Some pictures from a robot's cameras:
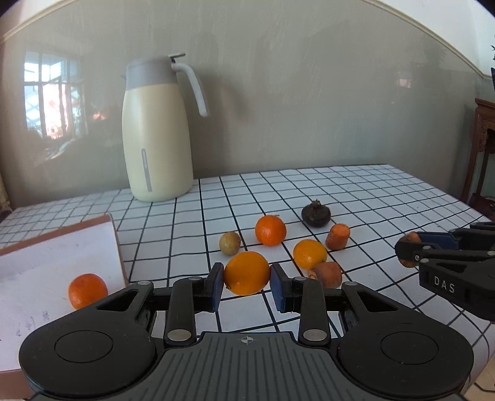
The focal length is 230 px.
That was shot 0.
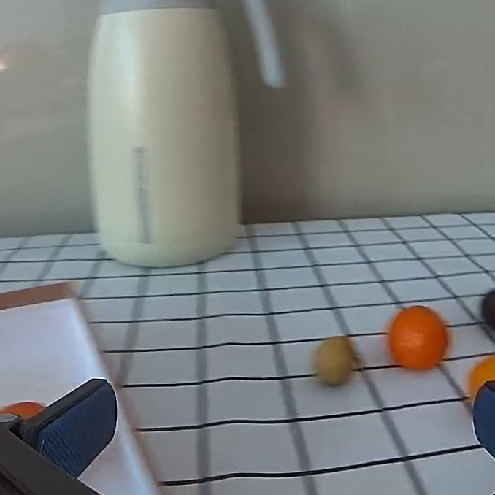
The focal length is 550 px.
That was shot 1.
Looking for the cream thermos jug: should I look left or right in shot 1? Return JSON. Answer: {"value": "left"}
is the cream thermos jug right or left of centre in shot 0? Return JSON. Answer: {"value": "left"}
